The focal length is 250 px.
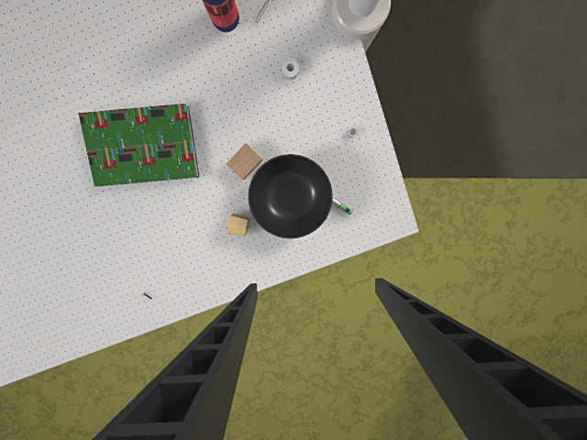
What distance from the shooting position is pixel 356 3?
37.5 cm

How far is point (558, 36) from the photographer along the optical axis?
422 mm

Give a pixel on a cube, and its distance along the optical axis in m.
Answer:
(238, 225), 0.437 m

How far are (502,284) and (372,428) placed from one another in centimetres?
122.8

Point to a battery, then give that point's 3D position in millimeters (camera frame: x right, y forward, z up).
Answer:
(342, 206), at (88, 457, 24)

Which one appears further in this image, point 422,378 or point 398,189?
point 422,378

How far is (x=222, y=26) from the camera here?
0.40 metres

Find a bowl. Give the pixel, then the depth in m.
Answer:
(290, 196), 0.459 m

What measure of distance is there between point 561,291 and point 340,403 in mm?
1517

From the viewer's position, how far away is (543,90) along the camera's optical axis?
18.62 inches

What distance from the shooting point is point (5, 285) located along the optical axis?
1.563 feet

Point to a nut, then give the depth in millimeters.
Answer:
(352, 128), 438 millimeters

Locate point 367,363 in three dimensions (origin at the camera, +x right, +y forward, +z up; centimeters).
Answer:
(46.0, 158.0, -89.3)

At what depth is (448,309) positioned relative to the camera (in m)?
1.53

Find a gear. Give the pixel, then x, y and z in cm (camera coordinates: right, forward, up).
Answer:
(292, 64), at (-0.2, 41.6, 25.5)

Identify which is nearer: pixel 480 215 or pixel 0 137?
pixel 0 137

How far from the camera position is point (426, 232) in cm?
145.1

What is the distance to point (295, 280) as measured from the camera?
4.853 feet

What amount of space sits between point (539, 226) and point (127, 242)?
6.533 ft

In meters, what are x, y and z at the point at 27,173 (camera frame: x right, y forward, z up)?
(-0.466, 0.444, 0.081)

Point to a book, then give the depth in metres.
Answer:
(139, 145), 0.427 metres

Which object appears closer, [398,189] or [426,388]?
[398,189]

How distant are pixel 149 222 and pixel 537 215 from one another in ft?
6.32
